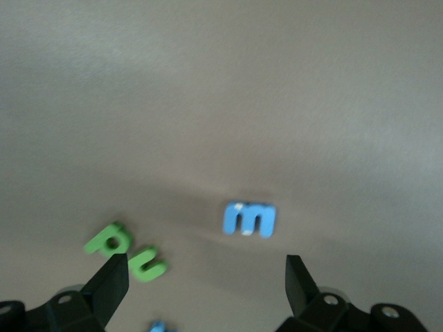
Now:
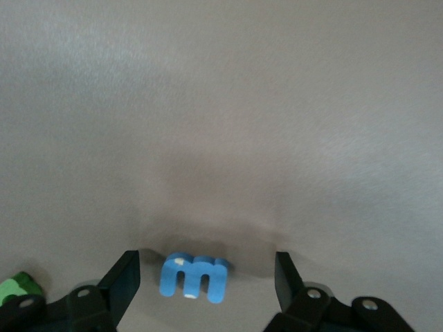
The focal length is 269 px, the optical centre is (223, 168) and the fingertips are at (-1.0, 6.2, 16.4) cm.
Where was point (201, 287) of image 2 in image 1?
[255, 226]
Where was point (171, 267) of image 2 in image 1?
[232, 211]
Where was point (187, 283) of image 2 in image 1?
[244, 223]
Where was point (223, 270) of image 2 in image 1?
[271, 212]
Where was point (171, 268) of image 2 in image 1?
[232, 211]
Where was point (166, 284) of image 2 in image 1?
[228, 225]
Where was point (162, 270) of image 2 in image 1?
[225, 213]
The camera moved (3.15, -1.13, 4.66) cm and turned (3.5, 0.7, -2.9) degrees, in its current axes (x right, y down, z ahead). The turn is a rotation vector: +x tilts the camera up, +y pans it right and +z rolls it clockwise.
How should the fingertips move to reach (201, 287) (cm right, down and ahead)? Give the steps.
Same point in image 1: (255, 226)
Lens distortion: small
With the camera's turn undone = (255, 226) rotated by (-3.5, -0.7, 2.9) degrees = (249, 245)
Parallax in x = 249 - 201 = 48 px
Pixels from centre = 249 - 223 = 26 px
Depth = (focal length × move right - pixels from centre × move ahead) / parallax = (269 × 3.15 - 26 × 4.66) / 48 = (847.35 - 121.16) / 48 = 726.19 / 48 = 15.1 cm
Right of the camera = (x - centre x) × depth / focal length = (201 - 223) × 15.1 / 269 = -1.2 cm
Down from the camera = (y - centre y) × depth / focal length = (287 - 168) × 15.1 / 269 = 6.7 cm
Offset = (right, down, depth) - fingertips = (-1.2, 6.7, 15.1) - (-1.0, 6.2, 16.4) = (-0.2, 0.5, -1.3) cm
Is that point where the fingertips would close? yes
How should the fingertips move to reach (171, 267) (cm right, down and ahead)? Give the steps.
Same point in image 1: (232, 211)
Lens distortion: small
With the camera's turn undone = (232, 211) rotated by (-3.5, -0.7, 2.9) degrees = (226, 228)
Parallax in x = 226 - 171 = 55 px
Pixels from centre = 226 - 223 = 3 px
Depth = (focal length × move right - pixels from centre × move ahead) / parallax = (269 × 3.15 - 3 × 4.66) / 55 = (847.35 - 13.98) / 55 = 833.37 / 55 = 15.2 cm
Right of the camera = (x - centre x) × depth / focal length = (171 - 223) × 15.2 / 269 = -2.9 cm
Down from the camera = (y - centre y) × depth / focal length = (267 - 168) × 15.2 / 269 = 5.6 cm
Offset = (right, down, depth) - fingertips = (-2.9, 5.6, 15.2) - (-1.0, 6.2, 16.4) = (-1.9, -0.6, -1.2) cm
Is that point where the fingertips would close? yes
